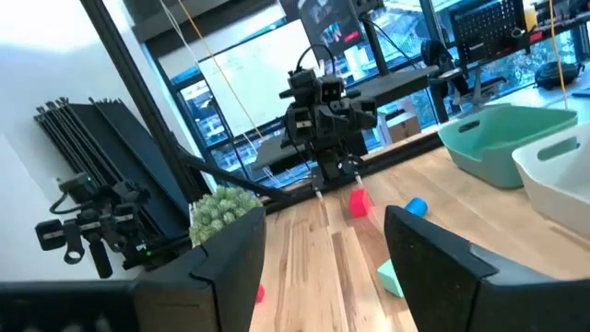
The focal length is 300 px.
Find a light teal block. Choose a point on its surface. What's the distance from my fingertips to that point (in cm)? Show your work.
Where the fingertips would meet: pixel (329, 217), depth ≈ 10.9 cm
Light teal block: pixel (385, 272), depth ≈ 36.3 cm
Ahead = object depth − fingertip depth = 36.3 − 10.9 = 25.4 cm
Right of the fingertips ≈ 9.3 cm
Down from the fingertips ≈ 11.0 cm
Distance = √(ahead² + right² + down²) = √(25.4² + 9.3² + 11.0²) = 29.2 cm
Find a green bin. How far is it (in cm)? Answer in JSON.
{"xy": [480, 138], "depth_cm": 61.3}
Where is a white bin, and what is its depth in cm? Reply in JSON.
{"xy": [551, 160], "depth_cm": 40.0}
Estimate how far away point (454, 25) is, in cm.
213.9
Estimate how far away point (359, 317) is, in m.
0.351
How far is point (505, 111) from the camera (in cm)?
57.7
